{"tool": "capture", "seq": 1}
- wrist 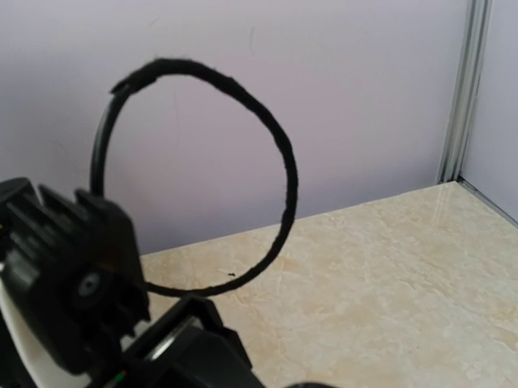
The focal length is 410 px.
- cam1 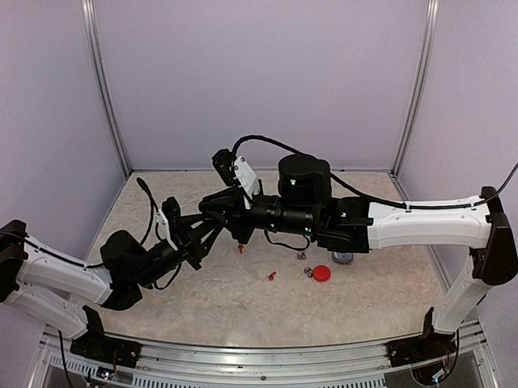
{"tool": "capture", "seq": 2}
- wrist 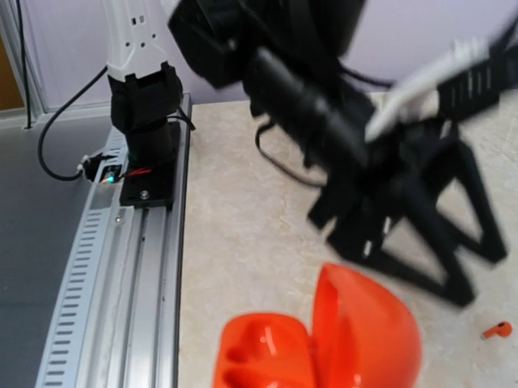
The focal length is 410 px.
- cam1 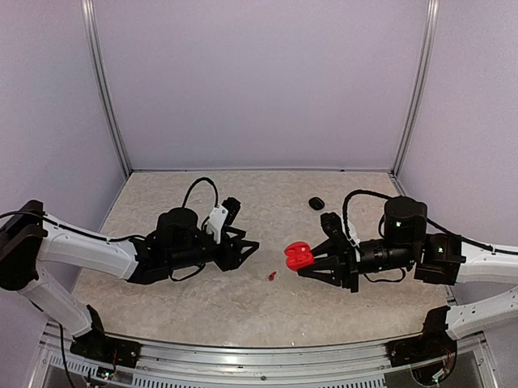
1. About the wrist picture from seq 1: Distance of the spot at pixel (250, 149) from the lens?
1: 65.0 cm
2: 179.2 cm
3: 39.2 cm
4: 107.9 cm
1: 65.0 cm
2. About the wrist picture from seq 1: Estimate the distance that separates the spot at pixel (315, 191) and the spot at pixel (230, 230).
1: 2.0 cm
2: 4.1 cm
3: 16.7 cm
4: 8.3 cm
3: 16.7 cm
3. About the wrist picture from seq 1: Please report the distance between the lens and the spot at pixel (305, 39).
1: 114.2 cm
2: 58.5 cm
2: 58.5 cm
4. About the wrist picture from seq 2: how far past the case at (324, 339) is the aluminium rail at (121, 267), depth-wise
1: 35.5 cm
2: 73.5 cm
1: 35.5 cm
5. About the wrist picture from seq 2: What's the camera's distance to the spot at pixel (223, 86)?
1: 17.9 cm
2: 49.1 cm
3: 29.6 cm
3: 29.6 cm
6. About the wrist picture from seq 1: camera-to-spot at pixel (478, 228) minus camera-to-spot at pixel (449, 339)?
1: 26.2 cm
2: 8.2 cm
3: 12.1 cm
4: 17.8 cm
4: 17.8 cm
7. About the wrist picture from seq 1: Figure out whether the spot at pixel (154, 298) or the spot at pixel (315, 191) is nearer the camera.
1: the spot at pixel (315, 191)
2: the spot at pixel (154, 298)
2: the spot at pixel (154, 298)
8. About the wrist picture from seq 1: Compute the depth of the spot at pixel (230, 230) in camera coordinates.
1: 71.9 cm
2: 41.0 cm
1: 71.9 cm
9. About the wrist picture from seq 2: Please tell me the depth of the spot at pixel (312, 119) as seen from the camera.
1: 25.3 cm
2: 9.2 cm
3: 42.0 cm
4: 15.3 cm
1: 25.3 cm
